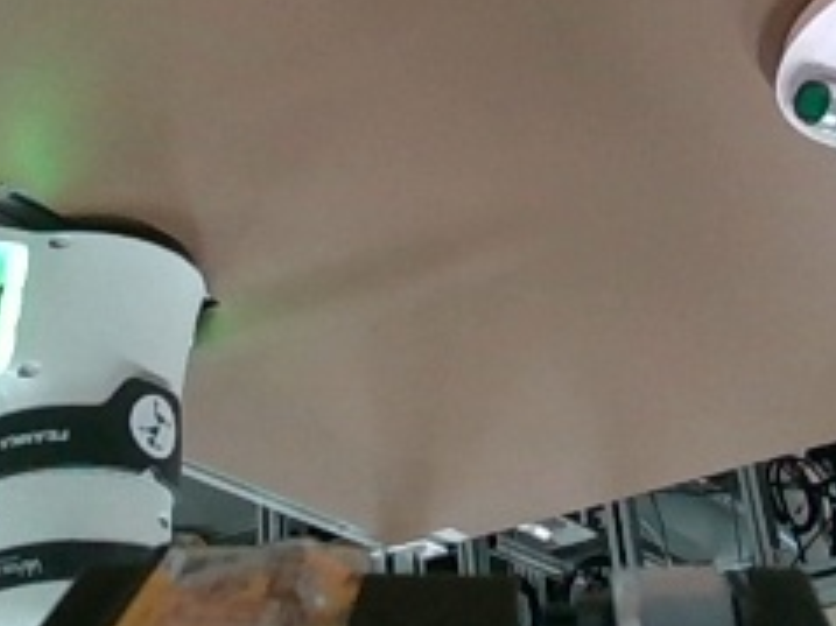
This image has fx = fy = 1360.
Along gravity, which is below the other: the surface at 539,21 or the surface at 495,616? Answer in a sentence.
Of the surface at 539,21 and the surface at 495,616, the surface at 539,21 is lower.

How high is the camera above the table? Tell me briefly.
The lens's height over the table is 41.1 centimeters.

